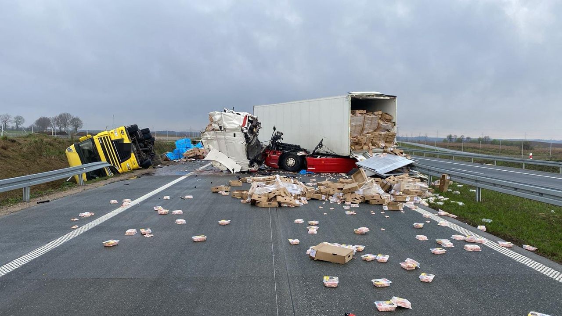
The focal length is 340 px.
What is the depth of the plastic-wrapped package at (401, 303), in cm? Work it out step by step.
Opposite edges: (390, 300), (411, 305)
Actual size ≈ 22.8 cm
Size in the image = √((411 − 390)² + (305 − 300)²) = 22 px
Distance from the camera = focal length × actual size / size in the image = 340 × 22.8 / 22 = 352.4 cm
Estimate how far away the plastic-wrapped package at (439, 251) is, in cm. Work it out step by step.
Opposite edges: (430, 251), (446, 250)
Actual size ≈ 23.8 cm
Size in the image = √((446 − 430)² + (251 − 250)²) = 16 px
Distance from the camera = focal length × actual size / size in the image = 340 × 23.8 / 16 = 505.8 cm
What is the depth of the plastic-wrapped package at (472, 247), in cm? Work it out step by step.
Opposite edges: (463, 247), (480, 248)
Actual size ≈ 26.8 cm
Size in the image = √((480 − 463)² + (248 − 247)²) = 17 px
Distance from the camera = focal length × actual size / size in the image = 340 × 26.8 / 17 = 536.0 cm
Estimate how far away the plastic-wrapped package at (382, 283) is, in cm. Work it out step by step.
Opposite edges: (372, 283), (391, 282)
Actual size ≈ 23.0 cm
Size in the image = √((391 − 372)² + (283 − 282)²) = 19 px
Distance from the camera = focal length × actual size / size in the image = 340 × 23.0 / 19 = 411.6 cm
